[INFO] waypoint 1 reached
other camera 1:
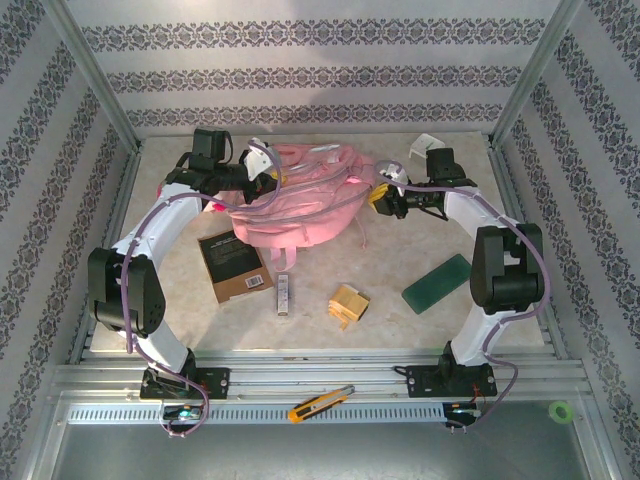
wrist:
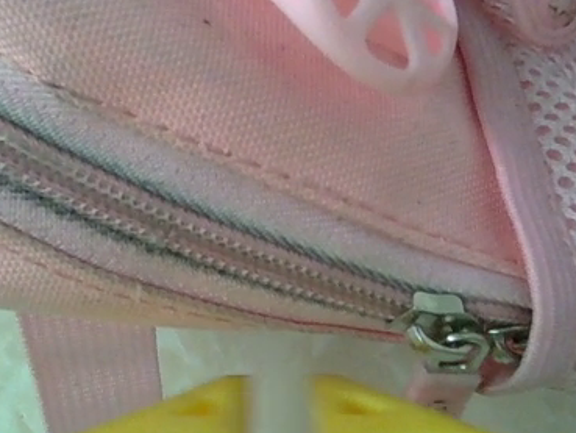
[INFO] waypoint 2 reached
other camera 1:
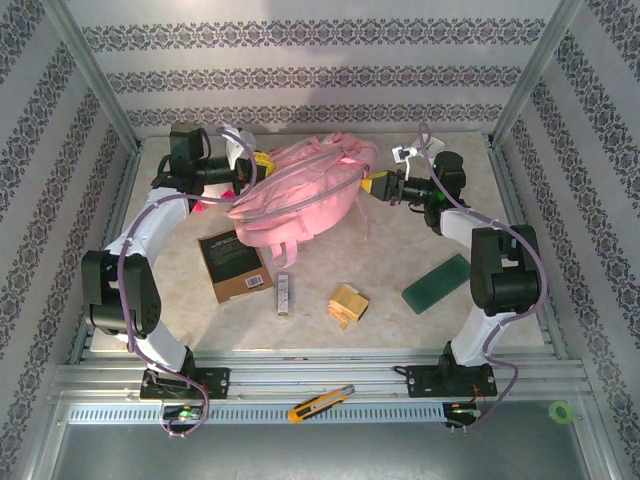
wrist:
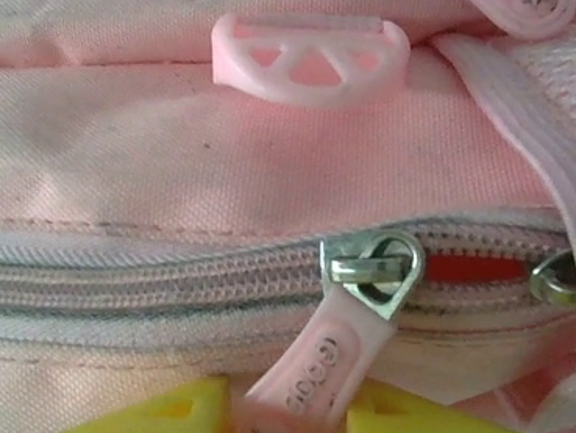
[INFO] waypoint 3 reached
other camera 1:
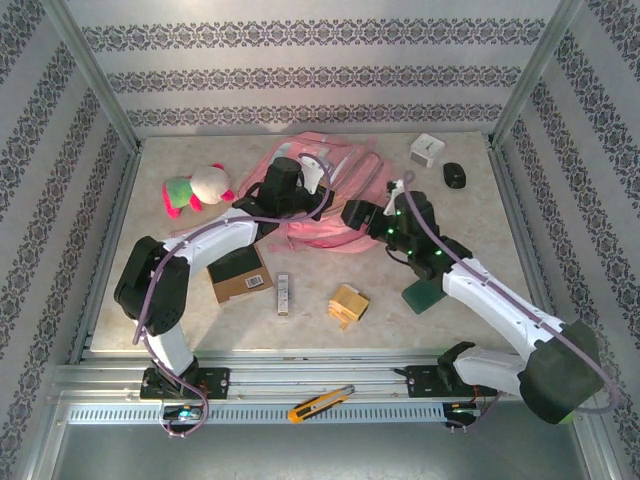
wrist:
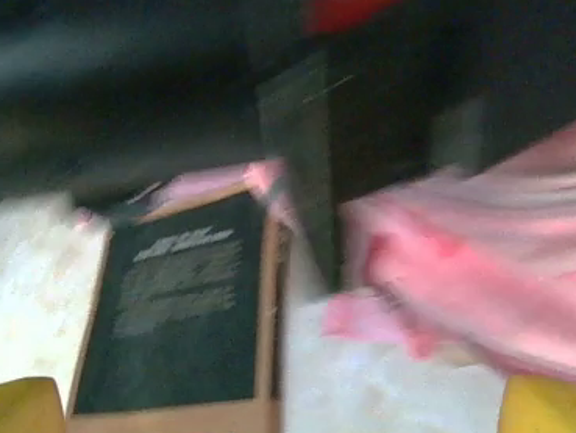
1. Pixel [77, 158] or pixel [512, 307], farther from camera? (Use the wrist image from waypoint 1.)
My answer is pixel [512, 307].
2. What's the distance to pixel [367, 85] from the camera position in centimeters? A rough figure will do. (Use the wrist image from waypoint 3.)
9 centimeters from the camera.
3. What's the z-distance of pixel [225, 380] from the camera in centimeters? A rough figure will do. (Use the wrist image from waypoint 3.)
Roughly 36 centimeters from the viewpoint.
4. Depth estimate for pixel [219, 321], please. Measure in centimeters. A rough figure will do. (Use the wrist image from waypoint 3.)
Its depth is about 38 centimeters.
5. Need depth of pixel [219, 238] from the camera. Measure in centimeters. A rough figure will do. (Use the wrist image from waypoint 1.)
Its depth is about 9 centimeters.
